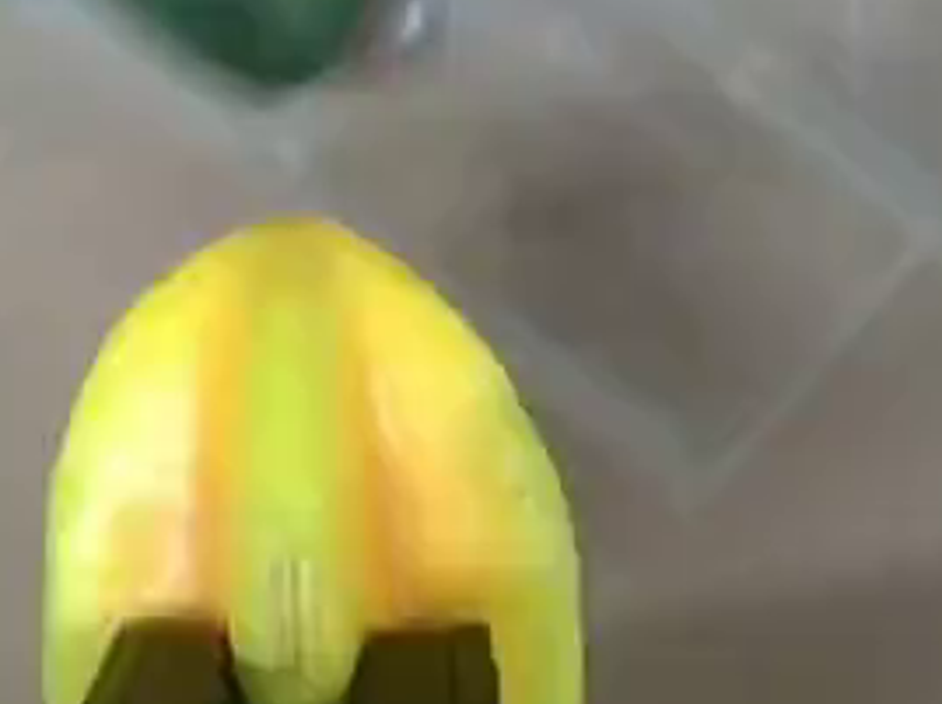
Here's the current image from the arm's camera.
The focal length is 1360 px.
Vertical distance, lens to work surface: 339mm
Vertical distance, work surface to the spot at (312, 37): 76mm
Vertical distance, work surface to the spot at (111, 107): 0mm
